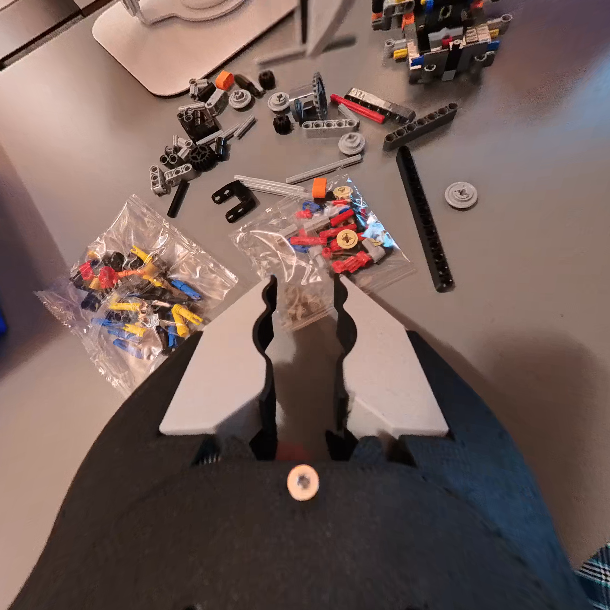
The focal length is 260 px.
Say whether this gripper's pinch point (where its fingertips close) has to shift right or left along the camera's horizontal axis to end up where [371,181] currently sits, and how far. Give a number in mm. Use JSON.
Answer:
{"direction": "right", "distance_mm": 46}

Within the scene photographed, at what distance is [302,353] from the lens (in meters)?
0.152

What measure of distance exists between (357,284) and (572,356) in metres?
0.117

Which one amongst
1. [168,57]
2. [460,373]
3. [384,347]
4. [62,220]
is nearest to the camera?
[384,347]

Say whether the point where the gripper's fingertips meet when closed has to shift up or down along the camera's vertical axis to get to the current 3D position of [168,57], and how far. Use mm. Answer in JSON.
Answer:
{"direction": "up", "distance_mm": 213}

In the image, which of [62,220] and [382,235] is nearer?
[382,235]

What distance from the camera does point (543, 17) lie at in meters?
0.196

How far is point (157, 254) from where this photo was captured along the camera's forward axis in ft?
0.579

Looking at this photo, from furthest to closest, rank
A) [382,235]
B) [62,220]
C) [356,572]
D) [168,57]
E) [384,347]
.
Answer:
[168,57] → [62,220] → [382,235] → [384,347] → [356,572]

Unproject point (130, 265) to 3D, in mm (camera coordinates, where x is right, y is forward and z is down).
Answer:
(-121, 178, -27)

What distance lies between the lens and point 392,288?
0.156 metres

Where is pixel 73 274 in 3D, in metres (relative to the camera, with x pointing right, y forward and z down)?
(-0.170, 0.188, -0.023)

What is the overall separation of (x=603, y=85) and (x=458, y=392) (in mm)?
256

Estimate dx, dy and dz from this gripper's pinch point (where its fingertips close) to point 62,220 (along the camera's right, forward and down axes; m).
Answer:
(-0.194, 0.053, -0.052)

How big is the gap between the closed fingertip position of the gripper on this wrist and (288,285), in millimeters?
17

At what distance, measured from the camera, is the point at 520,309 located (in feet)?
0.469

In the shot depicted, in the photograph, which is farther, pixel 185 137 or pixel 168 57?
pixel 168 57

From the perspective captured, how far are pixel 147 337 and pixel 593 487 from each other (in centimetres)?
24.4

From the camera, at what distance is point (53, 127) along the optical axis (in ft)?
0.774

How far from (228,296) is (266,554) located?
14.3 centimetres

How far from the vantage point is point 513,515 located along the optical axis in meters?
0.048

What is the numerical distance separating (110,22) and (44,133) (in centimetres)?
14.0

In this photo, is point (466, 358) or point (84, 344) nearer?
point (466, 358)

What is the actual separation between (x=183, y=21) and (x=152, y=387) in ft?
1.156

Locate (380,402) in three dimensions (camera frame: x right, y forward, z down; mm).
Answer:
(20, 68, 26)

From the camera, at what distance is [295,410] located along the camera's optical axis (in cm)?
14.4

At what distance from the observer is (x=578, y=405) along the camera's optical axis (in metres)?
0.127
